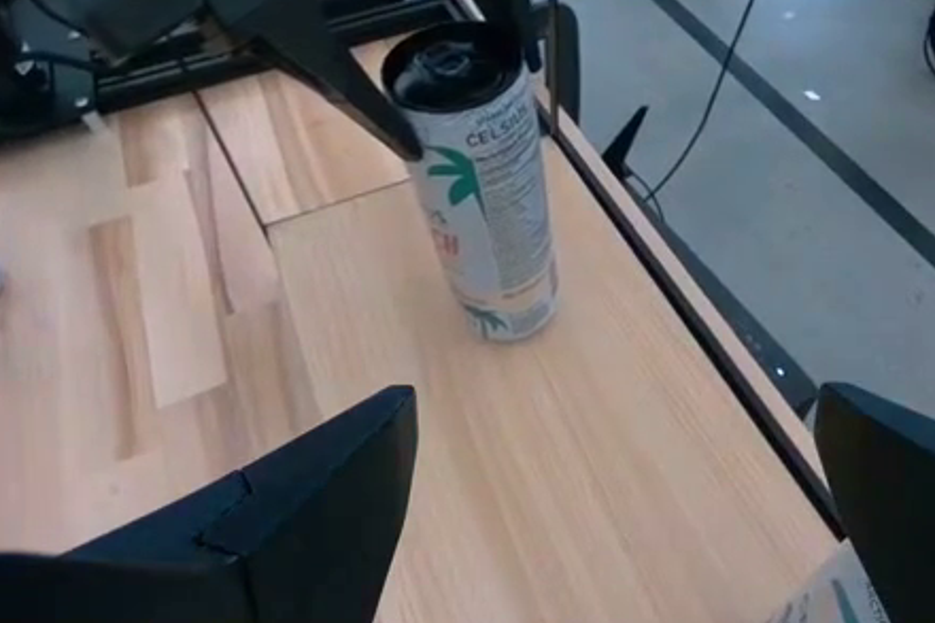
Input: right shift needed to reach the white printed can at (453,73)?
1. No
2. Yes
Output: 1.
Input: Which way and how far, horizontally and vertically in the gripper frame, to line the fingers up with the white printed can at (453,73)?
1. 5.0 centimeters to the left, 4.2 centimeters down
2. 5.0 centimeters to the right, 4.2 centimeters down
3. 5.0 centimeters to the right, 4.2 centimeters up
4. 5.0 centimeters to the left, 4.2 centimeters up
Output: 4.
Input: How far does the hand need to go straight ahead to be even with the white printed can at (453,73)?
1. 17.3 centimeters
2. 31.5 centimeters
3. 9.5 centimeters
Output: 1.
